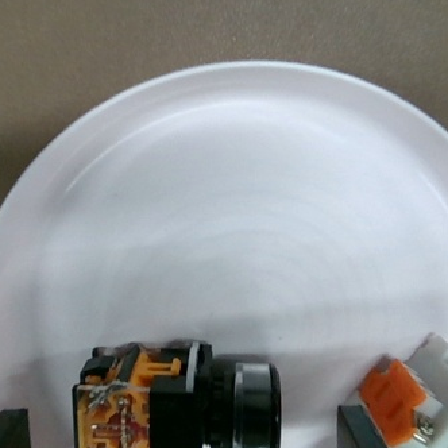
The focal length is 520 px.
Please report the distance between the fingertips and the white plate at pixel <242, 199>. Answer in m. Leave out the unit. 0.073
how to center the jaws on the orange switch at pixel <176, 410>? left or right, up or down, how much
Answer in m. 0.002 to the left; 0.002 up
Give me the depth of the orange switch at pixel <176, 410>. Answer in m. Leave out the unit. 0.163
